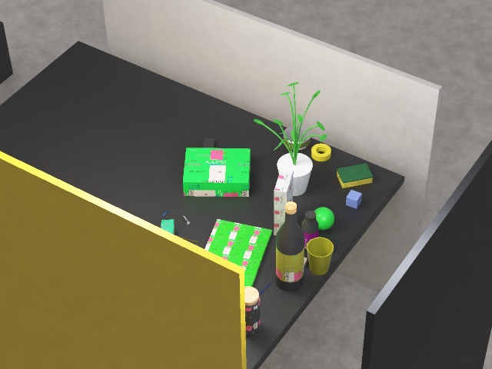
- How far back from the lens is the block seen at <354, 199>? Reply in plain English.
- 3.40 metres, roughly.
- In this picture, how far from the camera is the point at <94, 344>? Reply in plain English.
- The point at <94, 344> sits about 3.29 metres away.
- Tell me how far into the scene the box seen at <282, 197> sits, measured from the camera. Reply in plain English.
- About 3.24 metres.
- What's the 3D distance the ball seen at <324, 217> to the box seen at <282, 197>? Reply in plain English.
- Close to 0.16 metres.
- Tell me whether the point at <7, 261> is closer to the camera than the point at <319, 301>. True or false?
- true
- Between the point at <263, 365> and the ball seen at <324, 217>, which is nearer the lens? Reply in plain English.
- It's the ball seen at <324, 217>.
